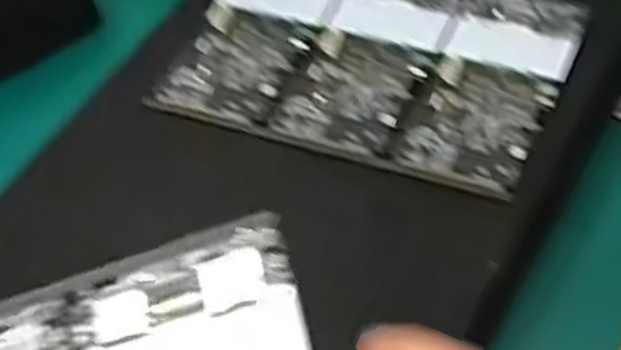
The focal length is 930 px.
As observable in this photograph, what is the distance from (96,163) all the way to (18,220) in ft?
0.159

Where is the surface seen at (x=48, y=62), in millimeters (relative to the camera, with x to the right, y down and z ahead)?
(-168, -71, 627)

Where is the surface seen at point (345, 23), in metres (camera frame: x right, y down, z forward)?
(0.020, -0.085, 0.533)

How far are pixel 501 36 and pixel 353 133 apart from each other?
0.331 feet

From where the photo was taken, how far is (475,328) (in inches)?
16.19

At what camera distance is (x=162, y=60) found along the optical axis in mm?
529

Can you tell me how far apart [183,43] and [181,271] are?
0.272 meters

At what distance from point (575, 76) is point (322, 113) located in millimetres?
134

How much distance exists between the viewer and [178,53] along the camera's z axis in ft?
1.742

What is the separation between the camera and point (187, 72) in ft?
1.721

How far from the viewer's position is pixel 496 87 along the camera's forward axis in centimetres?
48.2

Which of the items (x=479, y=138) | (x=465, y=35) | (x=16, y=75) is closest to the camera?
(x=479, y=138)

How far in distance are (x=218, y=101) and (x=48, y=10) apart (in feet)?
0.579

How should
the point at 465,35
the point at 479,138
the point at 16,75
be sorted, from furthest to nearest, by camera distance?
the point at 16,75 > the point at 465,35 > the point at 479,138

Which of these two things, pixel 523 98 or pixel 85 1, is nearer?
pixel 523 98

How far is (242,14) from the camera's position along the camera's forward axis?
0.546m

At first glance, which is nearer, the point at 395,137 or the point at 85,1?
the point at 395,137

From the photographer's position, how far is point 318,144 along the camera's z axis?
484 mm

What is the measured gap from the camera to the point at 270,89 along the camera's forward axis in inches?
20.09

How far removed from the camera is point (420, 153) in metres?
0.466

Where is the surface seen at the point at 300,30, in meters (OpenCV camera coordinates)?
(-0.005, -0.081, 0.534)

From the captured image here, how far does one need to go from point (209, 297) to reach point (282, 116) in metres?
0.226

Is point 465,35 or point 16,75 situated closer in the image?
point 465,35
